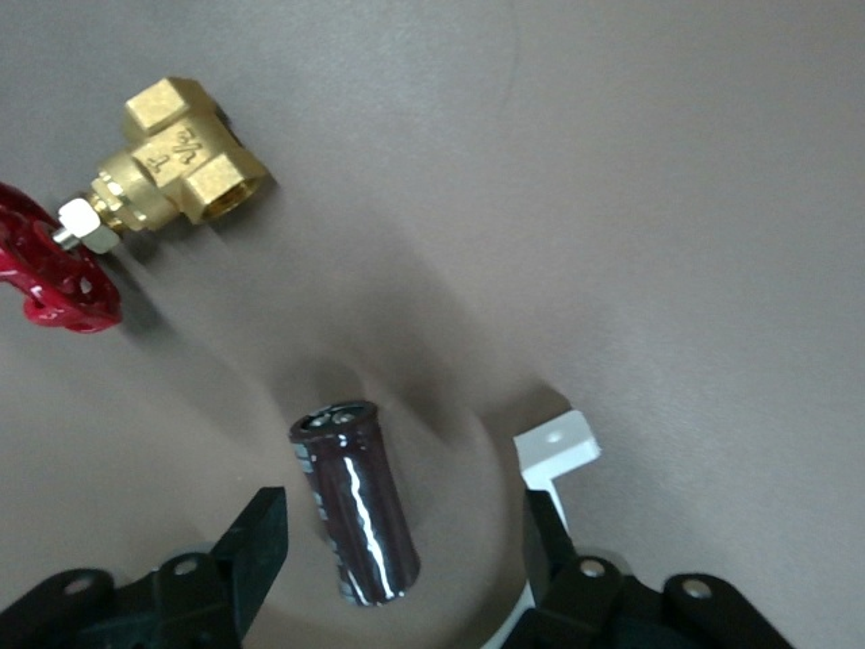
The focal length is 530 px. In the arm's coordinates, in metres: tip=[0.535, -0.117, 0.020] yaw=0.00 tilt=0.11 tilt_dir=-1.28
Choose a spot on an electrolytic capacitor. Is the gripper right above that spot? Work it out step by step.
Electrolytic capacitor: pixel (354, 500)
Where the gripper would land: (404, 515)
Offset right in the image: about -0.015 m
Offset up in the image: about 0.011 m
Image right, in the arm's axes = (cos(yaw), sin(yaw)) = (cos(0.00), sin(0.00)) = (1.000, 0.000)
Image up, in the arm's axes = (-sin(yaw), cos(yaw)) = (0.000, 1.000)
Move = offset right * image right + offset up * image up = -0.015 * (1.000, 0.000) + 0.011 * (0.000, 1.000) = (-0.015, 0.011) m
Goal = tip + move = (0.535, -0.117) + (-0.015, 0.011) = (0.520, -0.106) m
Length of the move = sqrt((-0.015)^2 + 0.011^2) = 0.019 m
Lined up (within 0.02 m)? 0.019 < 0.02, so yes
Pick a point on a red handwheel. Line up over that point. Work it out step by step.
Red handwheel: pixel (54, 271)
Where the gripper would land: (404, 515)
Offset right in the image: about -0.091 m
Offset up in the image: about 0.083 m
Image right, in the arm's axes = (cos(yaw), sin(yaw)) = (cos(0.00), sin(0.00)) = (1.000, 0.000)
Image up, in the arm's axes = (-sin(yaw), cos(yaw)) = (0.000, 1.000)
Move = offset right * image right + offset up * image up = -0.091 * (1.000, 0.000) + 0.083 * (0.000, 1.000) = (-0.091, 0.083) m
Goal = tip + move = (0.535, -0.117) + (-0.091, 0.083) = (0.444, -0.034) m
Length of the move = sqrt((-0.091)^2 + 0.083^2) = 0.123 m
Lined up before moving (within 0.02 m)? 0.123 >= 0.02, so no
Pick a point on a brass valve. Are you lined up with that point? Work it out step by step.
Brass valve: pixel (184, 156)
Where the gripper would land: (404, 515)
Offset right in the image: about -0.056 m
Offset up in the image: about 0.113 m
Image right, in the arm's axes = (cos(yaw), sin(yaw)) = (cos(0.00), sin(0.00)) = (1.000, 0.000)
Image up, in the arm's axes = (-sin(yaw), cos(yaw)) = (0.000, 1.000)
Move = offset right * image right + offset up * image up = -0.056 * (1.000, 0.000) + 0.113 * (0.000, 1.000) = (-0.056, 0.113) m
Goal = tip + move = (0.535, -0.117) + (-0.056, 0.113) = (0.479, -0.004) m
Length of the move = sqrt((-0.056)^2 + 0.113^2) = 0.126 m
Lined up (within 0.02 m)? 0.126 >= 0.02, so no
